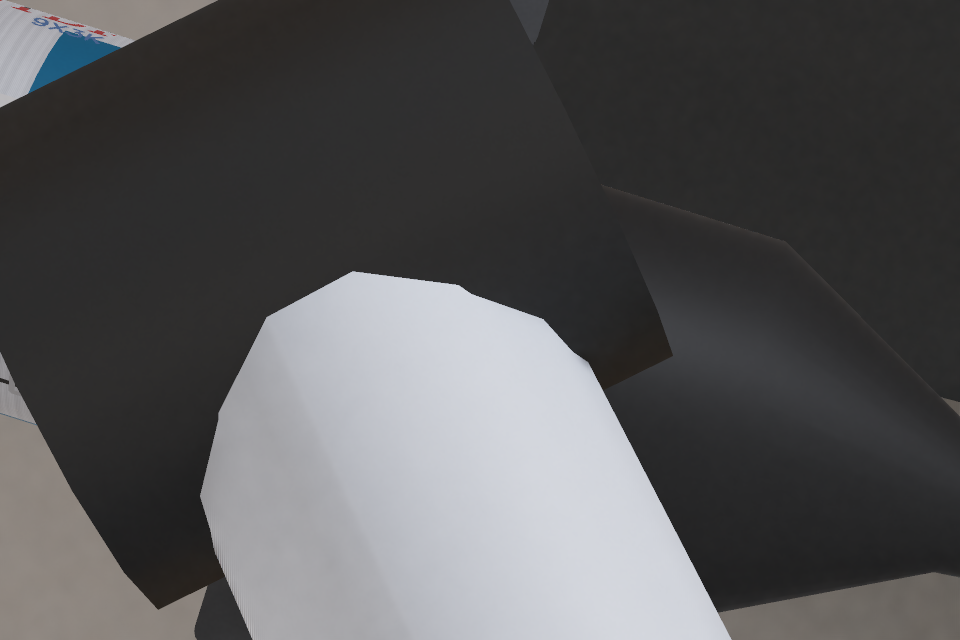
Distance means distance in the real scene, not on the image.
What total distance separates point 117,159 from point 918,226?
3.574 ft

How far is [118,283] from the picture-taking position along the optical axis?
408 mm

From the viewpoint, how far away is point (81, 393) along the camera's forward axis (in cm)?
40.8

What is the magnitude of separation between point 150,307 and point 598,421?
0.195 feet

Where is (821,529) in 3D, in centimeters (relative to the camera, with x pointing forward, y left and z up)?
(67.2, -7.2, -4.4)

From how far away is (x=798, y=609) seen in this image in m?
1.842

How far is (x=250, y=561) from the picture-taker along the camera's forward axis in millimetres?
407

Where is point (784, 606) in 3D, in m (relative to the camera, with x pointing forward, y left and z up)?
(1.843, -0.177, -0.166)

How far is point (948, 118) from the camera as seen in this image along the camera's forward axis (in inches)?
50.57

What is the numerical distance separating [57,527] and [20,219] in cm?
150.0

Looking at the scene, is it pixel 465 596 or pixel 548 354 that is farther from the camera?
pixel 548 354

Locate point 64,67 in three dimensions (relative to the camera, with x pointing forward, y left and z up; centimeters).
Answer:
(67.6, 8.8, 5.4)

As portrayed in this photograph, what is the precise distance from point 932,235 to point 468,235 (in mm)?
1095

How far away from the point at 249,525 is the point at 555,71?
3.253 feet

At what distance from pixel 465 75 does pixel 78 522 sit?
1511 millimetres

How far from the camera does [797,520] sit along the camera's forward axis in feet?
2.193

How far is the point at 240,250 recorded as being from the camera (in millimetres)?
407

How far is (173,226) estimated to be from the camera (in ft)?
1.341

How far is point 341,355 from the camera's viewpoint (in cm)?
40.4

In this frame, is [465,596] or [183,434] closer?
[465,596]
